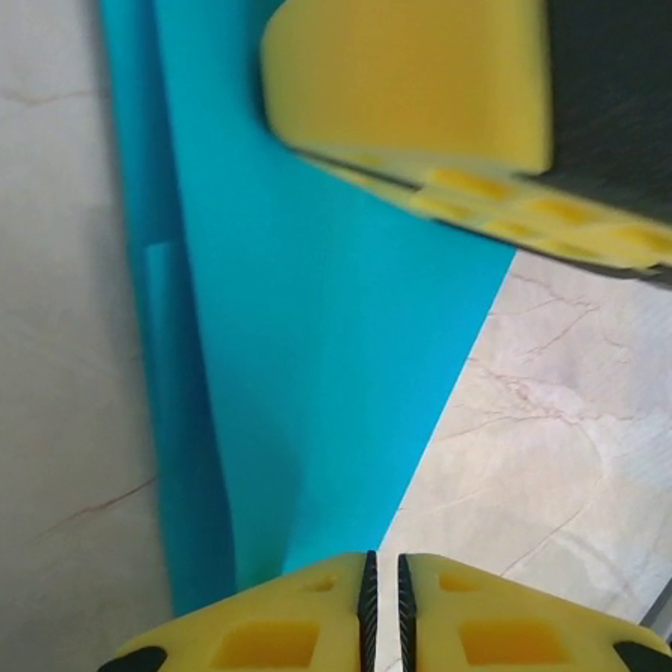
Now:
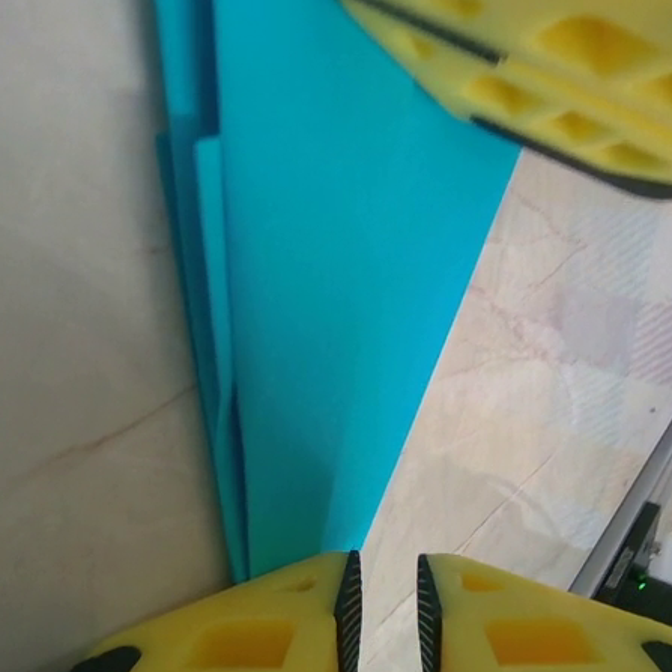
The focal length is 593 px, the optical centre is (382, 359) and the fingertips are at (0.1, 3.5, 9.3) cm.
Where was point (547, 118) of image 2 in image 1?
[489, 221]
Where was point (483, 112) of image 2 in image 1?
[439, 216]
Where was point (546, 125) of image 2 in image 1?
[493, 226]
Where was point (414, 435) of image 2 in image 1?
[412, 492]
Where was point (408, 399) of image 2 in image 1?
[403, 459]
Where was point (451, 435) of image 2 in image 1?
[452, 493]
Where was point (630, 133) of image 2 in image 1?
[553, 234]
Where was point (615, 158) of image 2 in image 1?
[561, 249]
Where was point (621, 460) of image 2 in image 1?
out of view
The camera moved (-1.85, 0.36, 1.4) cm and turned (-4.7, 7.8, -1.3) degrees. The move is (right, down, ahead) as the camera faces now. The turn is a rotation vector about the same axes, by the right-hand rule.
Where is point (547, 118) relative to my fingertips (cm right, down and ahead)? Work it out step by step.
Same point in image 1: (489, 221)
Lens distortion: small
With the camera's turn undone = (489, 221) rotated by (4.7, -7.8, 1.3) degrees = (412, 173)
Parallax in x = 412 - 547 = -135 px
Pixels from centre = 412 - 382 = 30 px
Depth = (focal length * move right - pixels from centre * move ahead) / parallax = (593 * (-1.85) - 30 * 1.4) / (-135) = (-1097.05 - 42) / (-135) = -1139.05 / (-135) = 8.4 cm
Right of the camera = (x - centre x) * depth / focal length = (547 - 382) * 8.4 / 593 = 2.3 cm
Down from the camera = (y - centre y) * depth / focal length = (118 - 359) * 8.4 / 593 = -3.4 cm
From the fingertips = (right, down, depth) - fingertips = (2.3, -3.4, 8.4) - (0.1, 3.5, 9.3) = (2.2, -6.9, -0.9) cm
Between the fingers? no
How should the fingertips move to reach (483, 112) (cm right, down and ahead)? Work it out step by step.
Same point in image 1: (439, 216)
Lens distortion: small
With the camera's turn undone = (439, 216) rotated by (4.7, -7.8, 1.3) degrees = (362, 164)
Parallax in x = 362 - 483 = -121 px
Pixels from centre = 362 - 382 = -20 px
Depth = (focal length * move right - pixels from centre * move ahead) / parallax = (593 * (-1.85) - (-20) * 1.4) / (-121) = (-1097.05 - (-28)) / (-121) = -1069.05 / (-121) = 8.8 cm
Right of the camera = (x - centre x) * depth / focal length = (483 - 382) * 8.8 / 593 = 1.5 cm
Down from the camera = (y - centre y) * depth / focal length = (112 - 359) * 8.8 / 593 = -3.7 cm
From the fingertips = (right, down, depth) - fingertips = (1.5, -3.7, 8.8) - (0.1, 3.5, 9.3) = (1.4, -7.2, -0.5) cm
Between the fingers? no
